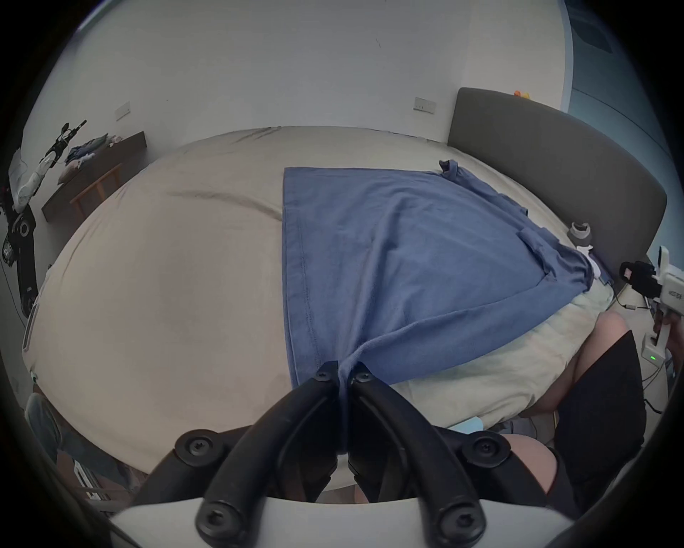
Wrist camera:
Query: Please tell me the depth of the spot at (356, 390) as seen from the camera. [cm] Digits only.
Result: 8
Query: I need to know which is nearer the camera, the spot at (458, 242) or the spot at (276, 300).
Result: spot at (276, 300)
Query: Estimate how far from the lens the spot at (476, 290) is. [cm] Digits only.
Result: 19
Query: Need the camera-distance difference: the spot at (374, 235) minus the spot at (321, 345). [cm] Digits only.
Result: 10
Query: The spot at (356, 390) is how far from the spot at (321, 345)? [cm] Digits only.
Result: 8
Query: How far does the camera sit from the spot at (289, 304)? [cm] Digits only.
Result: 18
Query: Using depth, how far is the spot at (374, 235) from the spot at (276, 300)? [cm] Digits only.
Result: 14
